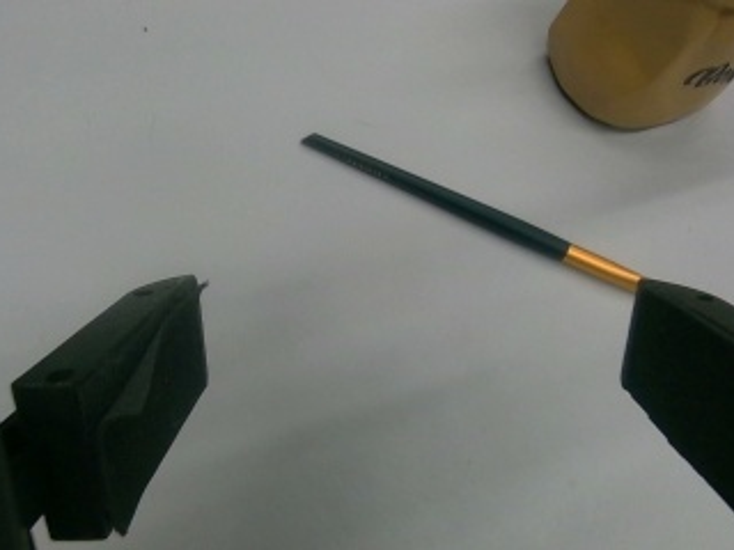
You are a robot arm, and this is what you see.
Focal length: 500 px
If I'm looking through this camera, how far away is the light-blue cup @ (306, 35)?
Light-blue cup not visible.
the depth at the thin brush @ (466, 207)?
18.8 centimeters.
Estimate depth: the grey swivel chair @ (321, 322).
Not visible.
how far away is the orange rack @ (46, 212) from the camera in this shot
Orange rack not found.
